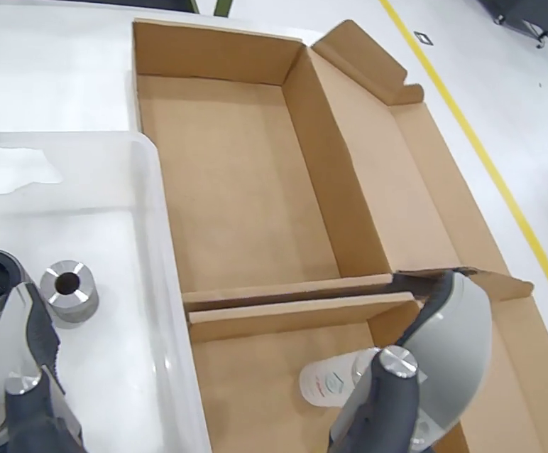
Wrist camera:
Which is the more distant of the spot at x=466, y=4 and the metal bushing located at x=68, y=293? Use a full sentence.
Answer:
Of the two, the spot at x=466, y=4 and the metal bushing located at x=68, y=293, the farther is the spot at x=466, y=4.
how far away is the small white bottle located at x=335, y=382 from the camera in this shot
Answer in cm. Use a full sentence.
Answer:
The small white bottle located at x=335, y=382 appears at a camera distance of 25.9 cm.
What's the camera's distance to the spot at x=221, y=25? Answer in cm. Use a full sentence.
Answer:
The spot at x=221, y=25 lies at roughly 52.0 cm from the camera.
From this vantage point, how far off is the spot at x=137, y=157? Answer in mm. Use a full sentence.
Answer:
Measured from the camera, the spot at x=137, y=157 is 275 mm away.
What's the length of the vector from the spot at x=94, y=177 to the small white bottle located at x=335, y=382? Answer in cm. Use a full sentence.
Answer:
The segment joining the spot at x=94, y=177 and the small white bottle located at x=335, y=382 has a length of 26.4 cm.
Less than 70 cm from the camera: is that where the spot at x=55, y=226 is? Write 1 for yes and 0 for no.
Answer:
1
